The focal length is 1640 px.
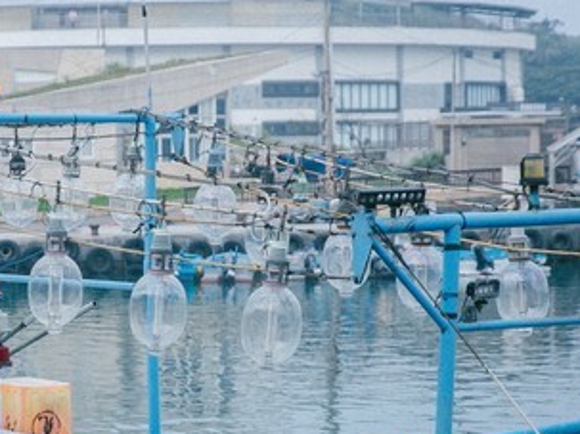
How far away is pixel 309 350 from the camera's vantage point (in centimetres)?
4956

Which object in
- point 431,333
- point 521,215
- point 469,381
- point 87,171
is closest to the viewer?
point 521,215

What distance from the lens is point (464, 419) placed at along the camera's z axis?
38006 millimetres

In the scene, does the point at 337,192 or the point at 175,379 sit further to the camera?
the point at 175,379

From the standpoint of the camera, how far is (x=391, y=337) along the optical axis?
52.4m

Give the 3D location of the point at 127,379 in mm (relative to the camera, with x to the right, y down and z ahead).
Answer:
(-4378, 4390, 44121)

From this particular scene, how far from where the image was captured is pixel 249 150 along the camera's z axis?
666 inches

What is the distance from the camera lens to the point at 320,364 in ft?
154

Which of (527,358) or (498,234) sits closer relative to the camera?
(527,358)

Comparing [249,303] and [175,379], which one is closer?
[249,303]

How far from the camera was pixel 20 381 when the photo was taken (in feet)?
51.4

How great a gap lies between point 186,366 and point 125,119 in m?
29.6

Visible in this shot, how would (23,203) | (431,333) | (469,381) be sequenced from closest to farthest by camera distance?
(23,203) < (469,381) < (431,333)

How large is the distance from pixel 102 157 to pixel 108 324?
964 centimetres

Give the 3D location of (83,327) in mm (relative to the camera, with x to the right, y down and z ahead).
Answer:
(-6969, 3750, 55177)

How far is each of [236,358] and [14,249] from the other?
79.2 feet

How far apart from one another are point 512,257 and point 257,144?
14.7ft

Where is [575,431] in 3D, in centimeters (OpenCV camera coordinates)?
(213, 161, 1250)

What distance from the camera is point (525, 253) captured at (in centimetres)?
1247

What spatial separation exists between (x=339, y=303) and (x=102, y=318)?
32.8 feet

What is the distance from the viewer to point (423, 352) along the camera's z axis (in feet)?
160

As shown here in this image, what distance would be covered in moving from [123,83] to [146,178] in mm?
63057

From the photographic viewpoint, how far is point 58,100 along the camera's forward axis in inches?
3028
